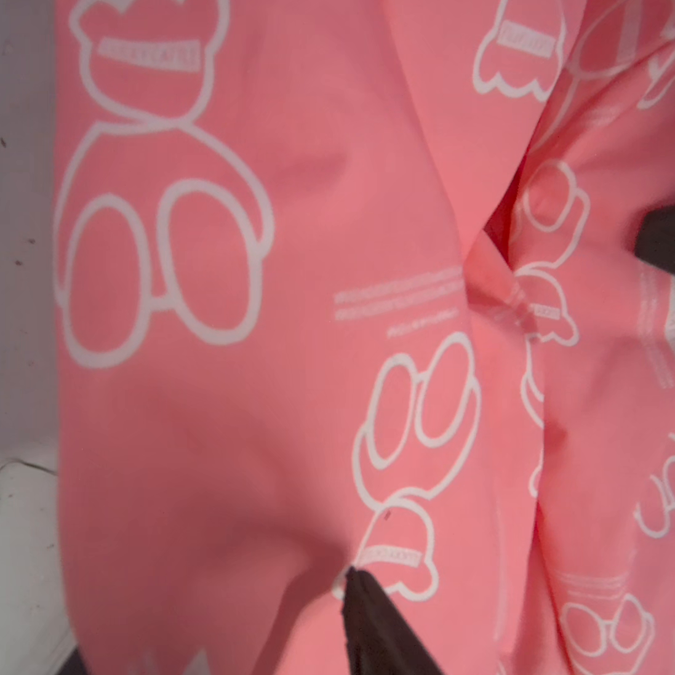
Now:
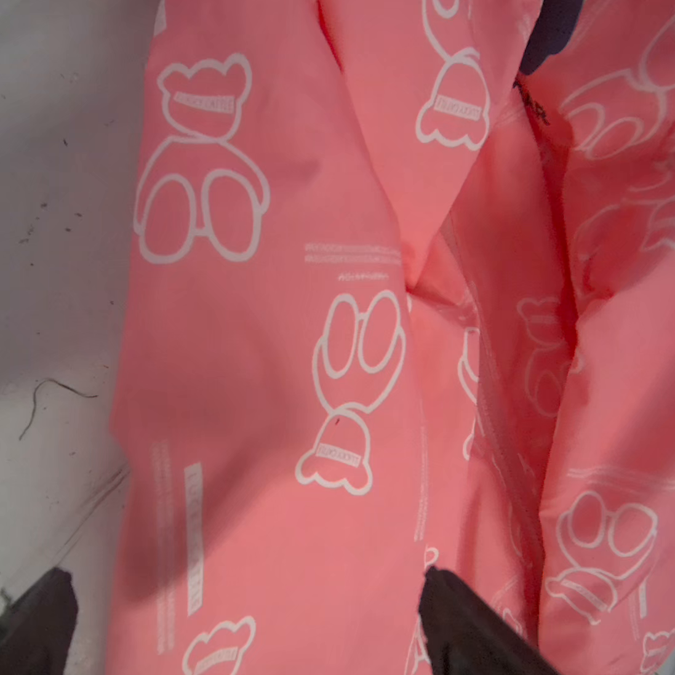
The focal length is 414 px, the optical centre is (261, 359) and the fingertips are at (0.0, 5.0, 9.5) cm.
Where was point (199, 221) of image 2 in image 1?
[157, 282]
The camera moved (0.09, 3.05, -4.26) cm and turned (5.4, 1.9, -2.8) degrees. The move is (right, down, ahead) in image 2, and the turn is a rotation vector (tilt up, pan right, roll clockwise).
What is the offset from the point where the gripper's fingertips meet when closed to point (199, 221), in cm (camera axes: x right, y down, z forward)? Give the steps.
Match in image 1: (157, 282)
Lens distortion: small
With the camera's turn undone = (157, 282) rotated by (-5.4, -1.9, 2.8) degrees = (147, 316)
Disparity in y = 316 - 221 = 95 px
Pixels from centre = 316 - 359 = -43 px
Depth = (focal length × move down - pixels from centre × move ahead) / disparity = (414 × 3.05 - (-43) × (-4.26)) / 95 = (1262.7 - 183.18) / 95 = 1079.52 / 95 = 11.4 cm
Right of the camera ≈ -1.7 cm
Down from the camera ≈ -3.6 cm
From the fingertips = (right, down, depth) - fingertips = (-1.7, -3.6, 11.4) - (0.0, 5.0, 9.5) = (-1.7, -8.6, 1.9) cm
Would closing now pinch that exact spot? no
